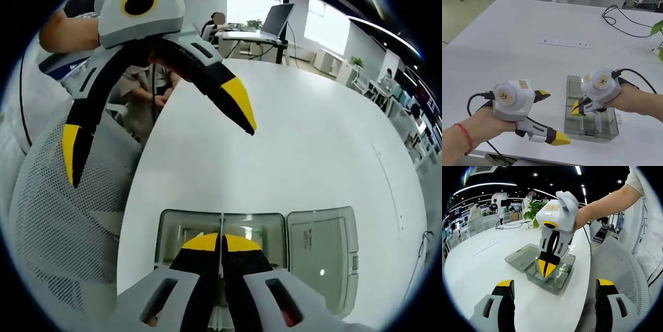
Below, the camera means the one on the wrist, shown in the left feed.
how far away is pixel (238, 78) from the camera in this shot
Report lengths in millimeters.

It's about 104 millimeters away.

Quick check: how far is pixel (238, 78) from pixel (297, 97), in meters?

About 0.31 meters.

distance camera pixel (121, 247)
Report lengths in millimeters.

Maybe 139 millimeters.

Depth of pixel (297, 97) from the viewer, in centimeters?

Maybe 32 centimeters.

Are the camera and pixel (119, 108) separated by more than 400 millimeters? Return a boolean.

True

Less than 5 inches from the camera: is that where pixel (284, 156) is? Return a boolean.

False

